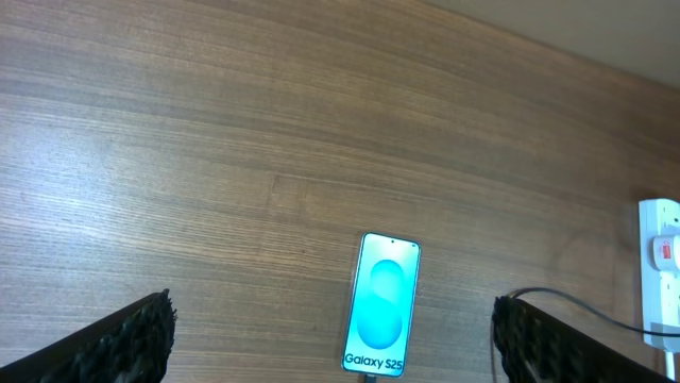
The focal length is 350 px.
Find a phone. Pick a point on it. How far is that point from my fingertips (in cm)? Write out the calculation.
Where the fingertips would meet: at (337, 314), depth: about 9.5 cm
Phone: at (384, 296), depth: about 37.6 cm
Forward = object depth - fingertip depth = 37.6 - 9.5 = 28.1 cm
Right of the fingertips: about 4.8 cm
Down from the fingertips: about 8.0 cm
Straight-line distance = sqrt(forward^2 + right^2 + down^2) = sqrt(28.1^2 + 4.8^2 + 8.0^2) = 29.6 cm
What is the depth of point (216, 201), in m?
0.357
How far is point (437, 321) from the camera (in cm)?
39.5
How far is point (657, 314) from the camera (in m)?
0.461
